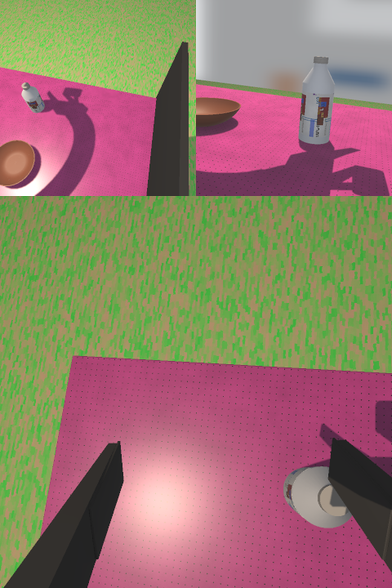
Please estimate how far point (280, 248) lies from the bottle located at (315, 495).
A) 0.665 m
B) 1.239 m
C) 2.309 m
B)
Please estimate how far point (195, 534) lies from point (19, 425).
A) 2.205 m
B) 4.321 m
C) 1.125 m
D) 8.469 m
C)
Please estimate how far point (105, 541) lies from point (251, 556).
A) 0.226 m
B) 0.331 m
A)
Please estimate how far point (130, 280) lies from point (267, 238).
A) 0.576 m
B) 0.325 m
C) 0.184 m
D) 1.021 m
A)
In this image, which is closer: point (130, 280) or the bottle located at (315, 495)?
A) point (130, 280)
B) the bottle located at (315, 495)
B)
